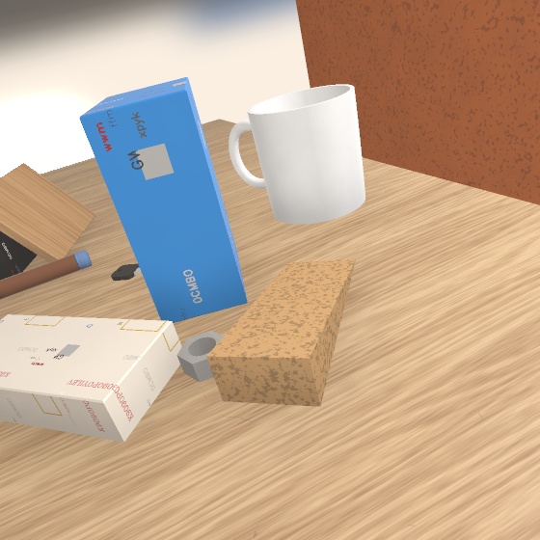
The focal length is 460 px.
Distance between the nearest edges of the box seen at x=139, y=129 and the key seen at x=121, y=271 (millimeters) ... 7
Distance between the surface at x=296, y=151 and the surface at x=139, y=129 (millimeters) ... 156
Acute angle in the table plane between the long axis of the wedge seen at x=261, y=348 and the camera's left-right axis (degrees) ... 74
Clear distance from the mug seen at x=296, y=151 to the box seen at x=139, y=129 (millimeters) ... 55
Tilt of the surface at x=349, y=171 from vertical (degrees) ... 1
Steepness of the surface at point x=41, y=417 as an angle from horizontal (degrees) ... 90
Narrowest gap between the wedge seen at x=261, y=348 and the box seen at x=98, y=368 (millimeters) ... 37
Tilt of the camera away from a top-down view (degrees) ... 62
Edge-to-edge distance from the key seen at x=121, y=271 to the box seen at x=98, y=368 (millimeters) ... 88
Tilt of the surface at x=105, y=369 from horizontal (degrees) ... 0
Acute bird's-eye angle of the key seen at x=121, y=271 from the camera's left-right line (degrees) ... 15
